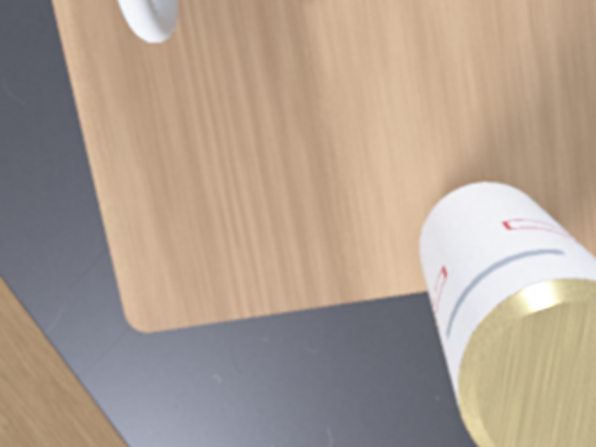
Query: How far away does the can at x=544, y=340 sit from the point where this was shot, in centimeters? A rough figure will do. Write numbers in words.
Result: Seventeen centimetres
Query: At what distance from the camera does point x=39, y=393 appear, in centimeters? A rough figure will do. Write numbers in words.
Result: One hundred thirty centimetres
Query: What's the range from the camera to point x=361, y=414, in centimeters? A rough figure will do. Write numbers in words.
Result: Thirty-three centimetres
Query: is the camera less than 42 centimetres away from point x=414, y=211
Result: Yes
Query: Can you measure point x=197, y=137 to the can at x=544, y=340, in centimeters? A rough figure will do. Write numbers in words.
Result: Eighteen centimetres
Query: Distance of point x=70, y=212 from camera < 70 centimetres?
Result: Yes
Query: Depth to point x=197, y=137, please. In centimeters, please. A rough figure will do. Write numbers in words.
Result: Thirty centimetres
